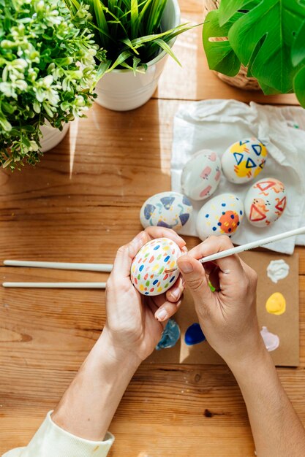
the painted easter egg near (155, 266) depth value - 68.4 cm
the egg with yellow triangles near (243, 160) distance from the painted easter egg near (155, 266) - 15.8 cm
spatial distance the point at (41, 31) to the point at (81, 280) - 29.8 cm
camera-to-egg with yellow triangles near (243, 160) distance - 74.7 cm
distance from the point at (10, 204) to the point at (301, 346) - 36.1 cm
